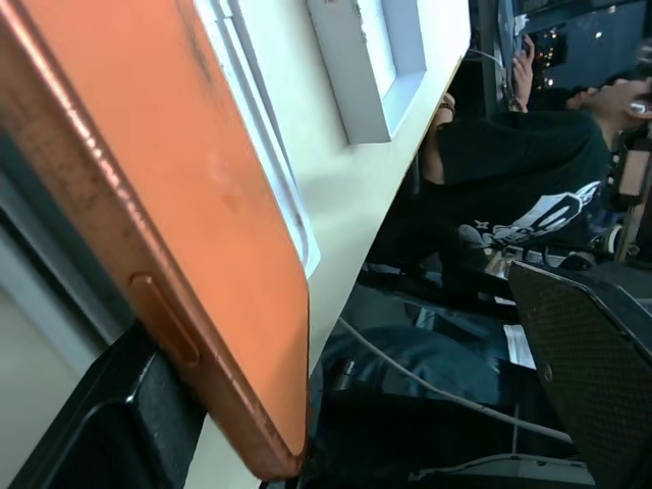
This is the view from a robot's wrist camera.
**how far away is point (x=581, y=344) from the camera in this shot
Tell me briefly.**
I'd estimate 2.8 inches.

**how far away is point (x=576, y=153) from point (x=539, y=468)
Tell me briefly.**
30.5 inches

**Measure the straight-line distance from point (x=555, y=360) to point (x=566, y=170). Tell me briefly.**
Approximately 36.2 inches.

